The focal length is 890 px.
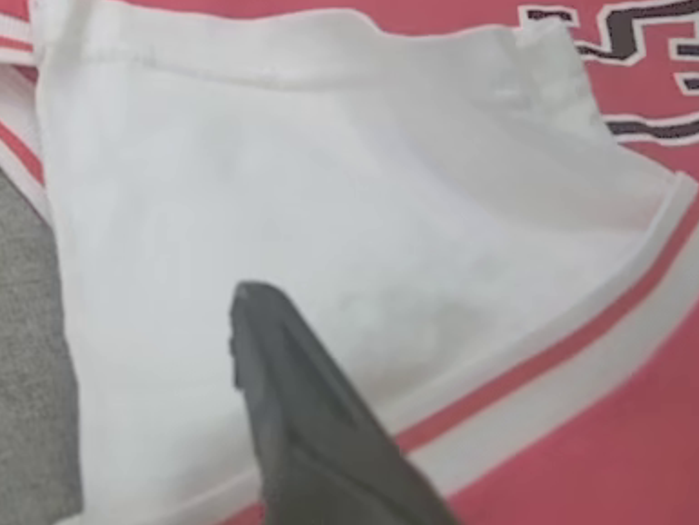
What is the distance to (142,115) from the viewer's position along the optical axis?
0.590ft

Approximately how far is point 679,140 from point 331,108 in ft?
0.29

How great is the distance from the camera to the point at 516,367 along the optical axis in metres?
0.17

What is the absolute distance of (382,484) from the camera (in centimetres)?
8.0

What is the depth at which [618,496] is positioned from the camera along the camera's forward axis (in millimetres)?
168

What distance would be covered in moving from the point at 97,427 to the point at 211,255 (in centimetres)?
4.1

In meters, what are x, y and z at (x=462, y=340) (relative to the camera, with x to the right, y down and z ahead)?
(0.018, 0.014, 0.170)

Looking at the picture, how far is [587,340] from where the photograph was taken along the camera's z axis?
0.18 meters

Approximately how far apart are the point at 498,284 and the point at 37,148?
0.303ft

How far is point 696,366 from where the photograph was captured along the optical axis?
190 millimetres

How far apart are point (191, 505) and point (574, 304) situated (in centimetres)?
8.4

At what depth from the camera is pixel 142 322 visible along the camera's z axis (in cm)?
15.1

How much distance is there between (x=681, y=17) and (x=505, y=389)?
14.8 cm

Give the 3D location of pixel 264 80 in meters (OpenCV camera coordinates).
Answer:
(-0.018, -0.040, 0.197)

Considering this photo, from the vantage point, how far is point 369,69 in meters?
0.21

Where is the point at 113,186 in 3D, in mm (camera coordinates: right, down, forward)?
(-44, -15, 167)

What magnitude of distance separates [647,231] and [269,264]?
0.08m

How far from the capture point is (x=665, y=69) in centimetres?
25.6
